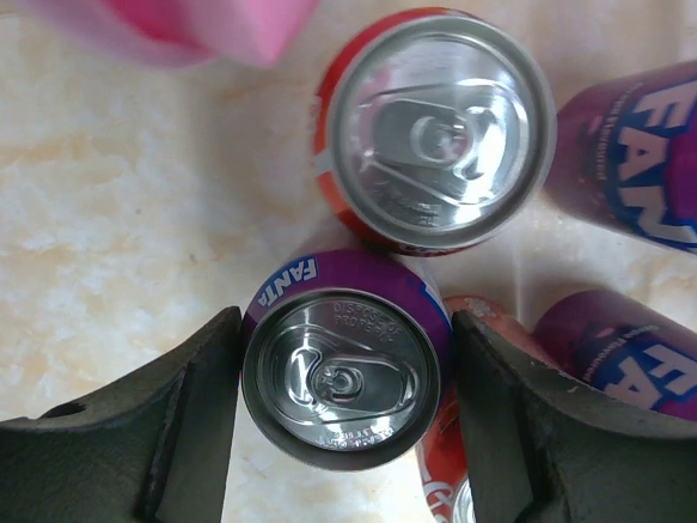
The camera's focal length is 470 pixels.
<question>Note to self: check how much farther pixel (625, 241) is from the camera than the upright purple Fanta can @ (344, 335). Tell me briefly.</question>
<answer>Around 11.3 cm, I think.</answer>
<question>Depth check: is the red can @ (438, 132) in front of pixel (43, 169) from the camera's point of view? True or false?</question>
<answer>True</answer>
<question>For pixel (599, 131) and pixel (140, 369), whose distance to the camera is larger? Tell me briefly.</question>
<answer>Looks like pixel (599, 131).</answer>
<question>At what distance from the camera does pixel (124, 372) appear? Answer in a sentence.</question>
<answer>Pixel (124, 372) sits about 25.0 cm away.</answer>
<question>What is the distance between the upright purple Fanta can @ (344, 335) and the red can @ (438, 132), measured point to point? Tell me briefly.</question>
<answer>~5.6 cm</answer>
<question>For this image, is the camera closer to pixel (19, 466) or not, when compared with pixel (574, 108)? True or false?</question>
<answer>True</answer>
